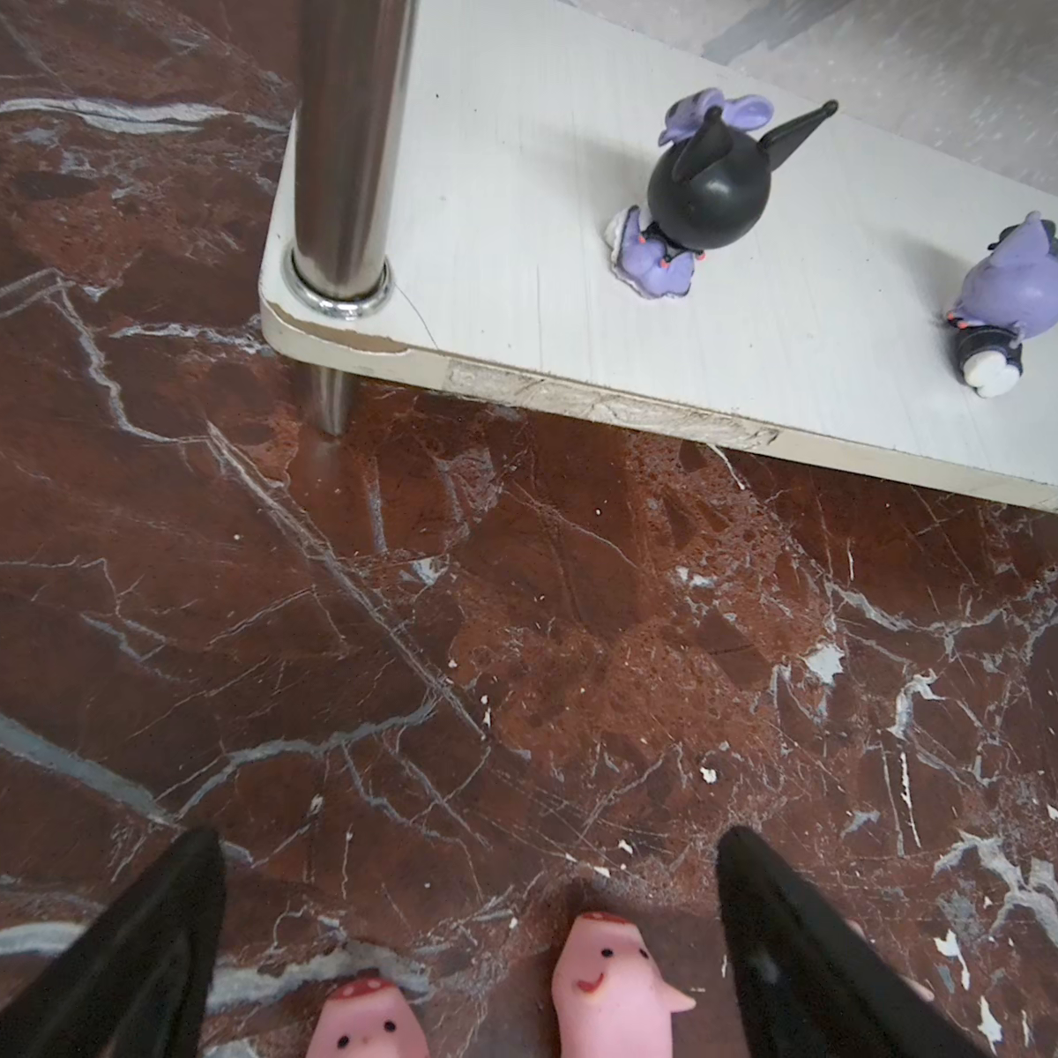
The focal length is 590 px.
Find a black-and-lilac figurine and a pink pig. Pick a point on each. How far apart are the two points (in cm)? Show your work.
Black-and-lilac figurine: at (706, 196), depth ≈ 17.2 cm
Pink pig: at (613, 997), depth ≈ 15.5 cm
Offset across the image ≈ 20.8 cm
Depth offset = 17.2 − 15.5 = 1.7 cm
Distance = √(offset across the image² + depth offset²) = √(20.8² + 1.7²) = 20.9 cm
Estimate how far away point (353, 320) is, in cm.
16.5
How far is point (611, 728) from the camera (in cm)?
21.1
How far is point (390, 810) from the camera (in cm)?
18.1
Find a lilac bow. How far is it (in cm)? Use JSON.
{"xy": [748, 112], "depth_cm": 17.4}
